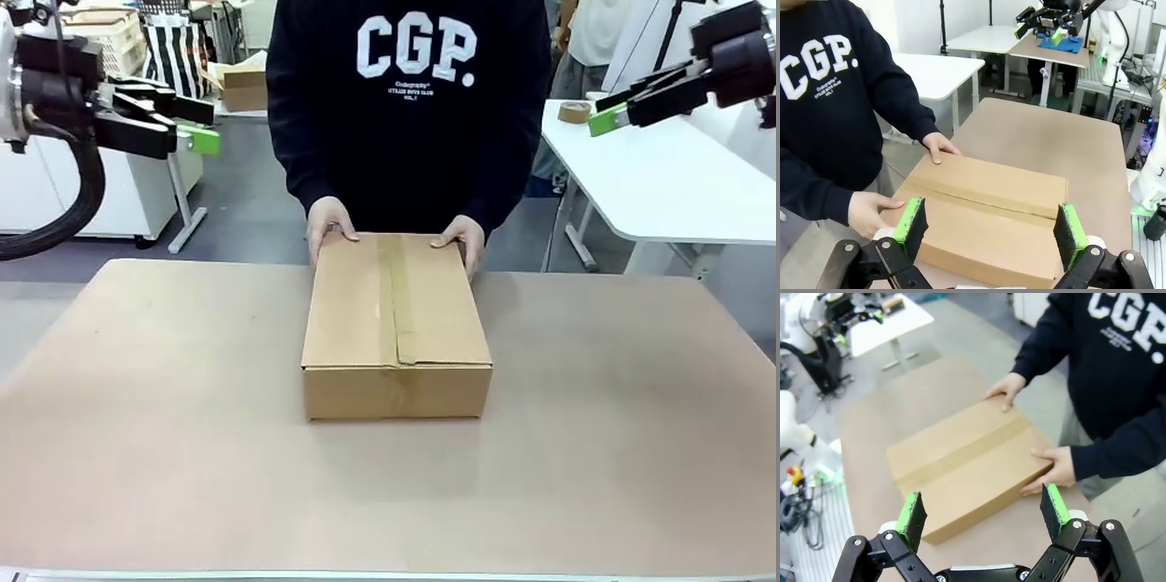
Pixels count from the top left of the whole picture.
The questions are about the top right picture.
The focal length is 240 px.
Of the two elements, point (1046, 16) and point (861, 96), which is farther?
point (861, 96)

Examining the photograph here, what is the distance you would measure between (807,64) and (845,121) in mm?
177

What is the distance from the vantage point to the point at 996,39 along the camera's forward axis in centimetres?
204.1

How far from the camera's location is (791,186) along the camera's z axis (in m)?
0.39

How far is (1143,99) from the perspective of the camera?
55.69 inches

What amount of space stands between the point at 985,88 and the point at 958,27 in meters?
0.82

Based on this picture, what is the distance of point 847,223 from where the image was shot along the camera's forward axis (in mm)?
429

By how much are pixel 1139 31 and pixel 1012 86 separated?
1.75 metres

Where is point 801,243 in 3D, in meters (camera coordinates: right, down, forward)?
(-1.254, 0.722, 1.361)

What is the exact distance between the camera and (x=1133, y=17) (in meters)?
2.04

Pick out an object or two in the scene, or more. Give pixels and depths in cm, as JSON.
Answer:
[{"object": "box", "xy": [987, 204], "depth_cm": 47.7}]

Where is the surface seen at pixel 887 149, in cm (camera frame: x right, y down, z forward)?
(-81.7, 4.4, 223.2)

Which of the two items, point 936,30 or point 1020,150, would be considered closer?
point 1020,150

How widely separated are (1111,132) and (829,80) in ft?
3.04

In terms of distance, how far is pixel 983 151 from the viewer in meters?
0.77

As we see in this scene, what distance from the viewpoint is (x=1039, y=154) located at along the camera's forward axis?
752mm

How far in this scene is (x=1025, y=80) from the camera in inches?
123.68

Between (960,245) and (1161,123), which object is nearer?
(960,245)
